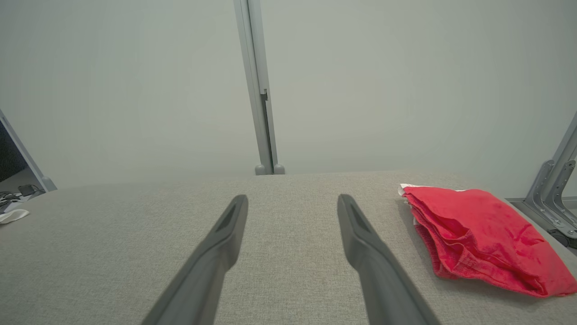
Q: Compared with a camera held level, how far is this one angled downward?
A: 24°
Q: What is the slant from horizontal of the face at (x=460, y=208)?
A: 9°
